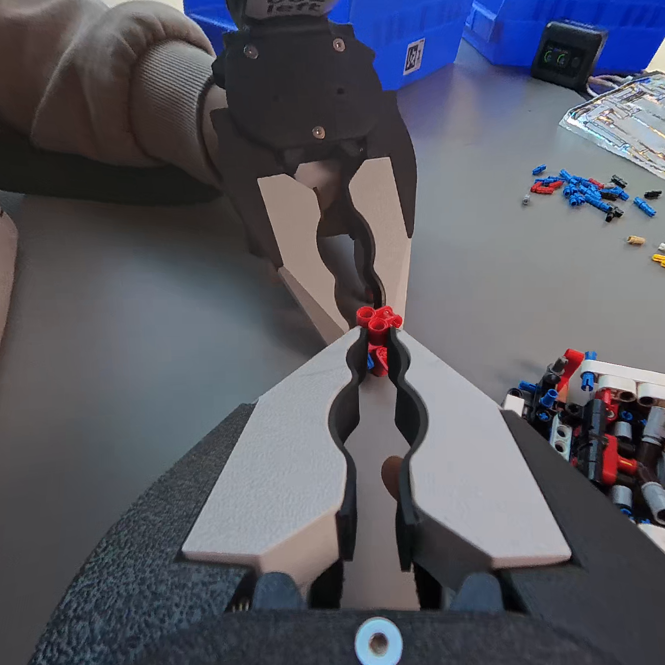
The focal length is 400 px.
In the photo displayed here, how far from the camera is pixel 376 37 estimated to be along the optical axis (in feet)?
1.334

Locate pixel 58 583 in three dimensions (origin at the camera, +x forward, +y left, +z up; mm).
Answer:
(150, 98, -92)

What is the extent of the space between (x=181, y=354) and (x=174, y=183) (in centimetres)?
15.4

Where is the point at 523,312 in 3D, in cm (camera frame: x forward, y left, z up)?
(24.2, -12.5, 1.2)

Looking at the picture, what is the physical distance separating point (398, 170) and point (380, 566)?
0.183 metres

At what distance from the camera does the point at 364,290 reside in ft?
0.847

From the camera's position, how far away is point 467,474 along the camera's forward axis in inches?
2.85

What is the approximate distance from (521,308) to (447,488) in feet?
0.682

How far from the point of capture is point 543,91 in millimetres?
517

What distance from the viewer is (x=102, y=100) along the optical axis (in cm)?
27.4

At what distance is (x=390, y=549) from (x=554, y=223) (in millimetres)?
287

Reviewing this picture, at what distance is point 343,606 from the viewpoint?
0.456ft

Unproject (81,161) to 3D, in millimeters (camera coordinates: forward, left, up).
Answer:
(321, 174, 118)

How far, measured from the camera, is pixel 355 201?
0.656ft

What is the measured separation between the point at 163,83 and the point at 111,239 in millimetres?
102

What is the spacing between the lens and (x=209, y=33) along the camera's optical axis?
0.415 m

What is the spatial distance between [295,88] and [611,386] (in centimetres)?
19.6

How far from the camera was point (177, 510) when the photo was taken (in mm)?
72
